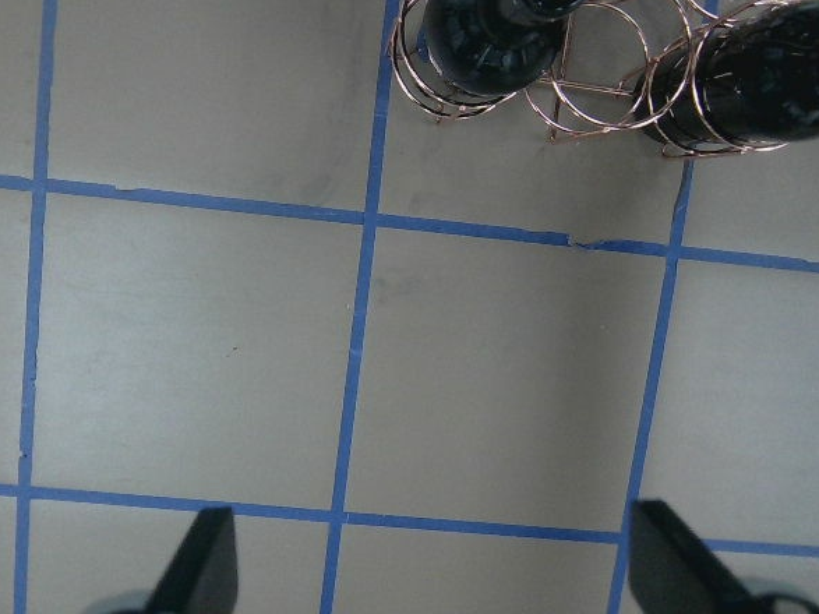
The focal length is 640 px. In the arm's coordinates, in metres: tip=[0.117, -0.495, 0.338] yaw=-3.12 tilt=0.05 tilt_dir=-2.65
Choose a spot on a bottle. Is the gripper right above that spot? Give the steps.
Bottle: pixel (496, 7)
Going straight down, the gripper lands at: (379, 323)
Offset right in the picture: about 0.044 m
Offset up in the picture: about 0.164 m
Picture right, in the arm's axes = (cos(yaw), sin(yaw)) = (cos(-3.12), sin(-3.12)) = (-1.000, -0.022)
Picture up, in the arm's axes = (-sin(yaw), cos(yaw)) = (0.022, -1.000)
Move = offset right * picture right + offset up * picture up = 0.044 * (-1.000, -0.022) + 0.164 * (0.022, -1.000) = (-0.040, -0.165) m
New position = tip + move = (0.117, -0.495) + (-0.040, -0.165) = (0.077, -0.660) m
Length of the move = sqrt((-0.040)^2 + (-0.165)^2) = 0.170 m
Lined up (within 0.02 m)? 0.170 >= 0.02, so no
